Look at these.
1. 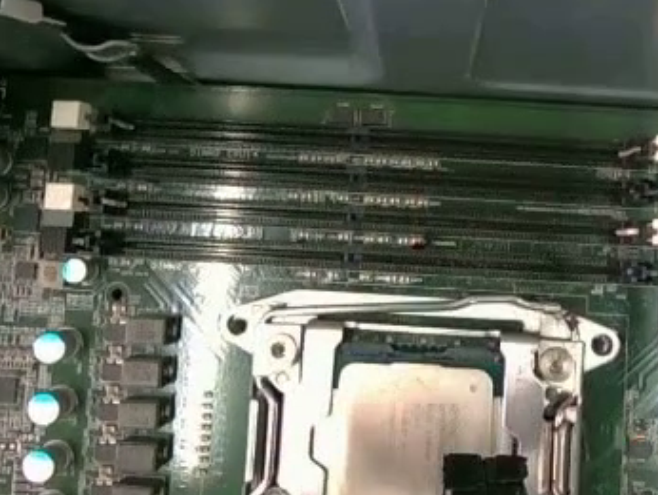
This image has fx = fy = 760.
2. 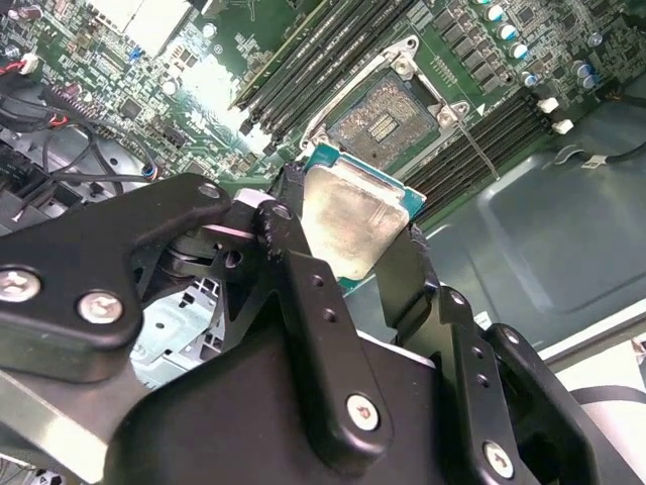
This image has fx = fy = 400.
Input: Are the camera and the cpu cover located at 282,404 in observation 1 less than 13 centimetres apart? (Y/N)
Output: N
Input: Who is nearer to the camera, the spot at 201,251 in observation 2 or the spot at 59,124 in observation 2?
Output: The spot at 201,251 in observation 2
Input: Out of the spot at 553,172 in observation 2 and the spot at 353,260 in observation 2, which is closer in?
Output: The spot at 353,260 in observation 2
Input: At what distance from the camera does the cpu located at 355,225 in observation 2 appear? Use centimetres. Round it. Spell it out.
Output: Fifteen centimetres
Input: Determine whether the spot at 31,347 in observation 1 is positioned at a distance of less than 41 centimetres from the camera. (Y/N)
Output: Y
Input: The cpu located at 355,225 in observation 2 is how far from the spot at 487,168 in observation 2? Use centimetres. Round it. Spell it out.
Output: Eighteen centimetres
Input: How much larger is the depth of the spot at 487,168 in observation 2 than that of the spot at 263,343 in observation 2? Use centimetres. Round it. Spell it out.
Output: Twenty-two centimetres
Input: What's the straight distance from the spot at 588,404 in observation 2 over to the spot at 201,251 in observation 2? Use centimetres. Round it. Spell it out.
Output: Thirty-five centimetres
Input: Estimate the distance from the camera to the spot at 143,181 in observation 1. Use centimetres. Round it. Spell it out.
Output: Twenty centimetres
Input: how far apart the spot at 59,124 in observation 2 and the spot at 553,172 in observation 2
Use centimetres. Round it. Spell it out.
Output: Thirty-four centimetres
